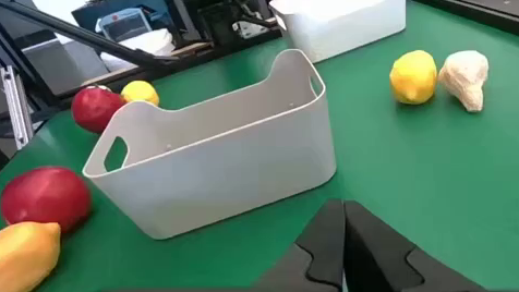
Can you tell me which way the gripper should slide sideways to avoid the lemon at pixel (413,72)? left
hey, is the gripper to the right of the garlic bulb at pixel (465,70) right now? no
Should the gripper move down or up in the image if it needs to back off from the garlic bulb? down
